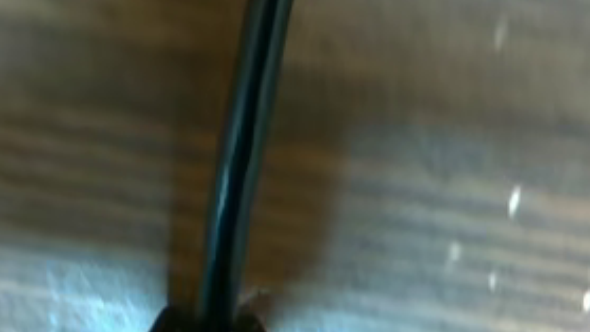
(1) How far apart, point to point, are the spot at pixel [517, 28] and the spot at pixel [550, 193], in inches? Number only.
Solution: 0.9
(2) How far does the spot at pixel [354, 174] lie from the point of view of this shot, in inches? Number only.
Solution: 3.5
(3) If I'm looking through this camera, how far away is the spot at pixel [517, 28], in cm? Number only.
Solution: 8.2
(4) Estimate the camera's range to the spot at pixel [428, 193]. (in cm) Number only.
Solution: 9.1
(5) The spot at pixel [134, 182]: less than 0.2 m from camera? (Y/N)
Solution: Y.
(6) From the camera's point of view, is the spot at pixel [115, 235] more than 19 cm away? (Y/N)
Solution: N.
